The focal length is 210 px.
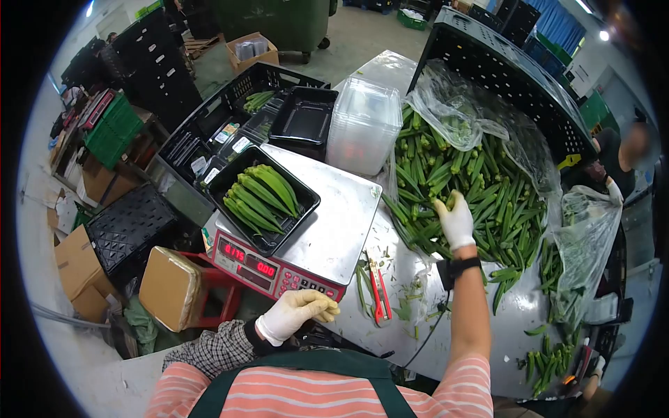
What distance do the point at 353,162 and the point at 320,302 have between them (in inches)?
14.52

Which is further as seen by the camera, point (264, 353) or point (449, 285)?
point (449, 285)

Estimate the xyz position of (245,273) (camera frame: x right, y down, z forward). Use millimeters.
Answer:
(-208, 135, 411)

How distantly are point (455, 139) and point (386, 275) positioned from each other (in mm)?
358

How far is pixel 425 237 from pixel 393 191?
13.9 cm

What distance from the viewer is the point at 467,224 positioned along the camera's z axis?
36.5 centimetres

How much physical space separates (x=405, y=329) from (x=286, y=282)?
0.988ft

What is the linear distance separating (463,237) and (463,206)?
0.066 m

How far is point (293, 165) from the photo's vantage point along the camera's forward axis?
1.447ft

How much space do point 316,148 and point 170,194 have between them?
1.563 meters

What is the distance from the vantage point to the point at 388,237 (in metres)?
0.520

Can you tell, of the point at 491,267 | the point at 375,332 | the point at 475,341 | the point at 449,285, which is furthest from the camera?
the point at 491,267

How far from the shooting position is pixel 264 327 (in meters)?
0.261

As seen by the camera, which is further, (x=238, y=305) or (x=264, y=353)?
(x=238, y=305)

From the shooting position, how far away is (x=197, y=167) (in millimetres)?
619

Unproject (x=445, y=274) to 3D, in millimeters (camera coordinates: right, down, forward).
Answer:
(214, 132, 392)

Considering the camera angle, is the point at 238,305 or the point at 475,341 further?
the point at 238,305

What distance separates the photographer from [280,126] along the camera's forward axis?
51.3cm

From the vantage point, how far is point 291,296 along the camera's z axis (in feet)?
0.980

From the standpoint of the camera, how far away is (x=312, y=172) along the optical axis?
1.444 feet

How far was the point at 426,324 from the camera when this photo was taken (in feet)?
1.463

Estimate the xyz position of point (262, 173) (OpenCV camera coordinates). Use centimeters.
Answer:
(-14.8, -7.0, 37.5)

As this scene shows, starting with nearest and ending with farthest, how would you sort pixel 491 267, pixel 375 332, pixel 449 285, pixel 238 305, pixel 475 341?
1. pixel 475 341
2. pixel 449 285
3. pixel 375 332
4. pixel 491 267
5. pixel 238 305
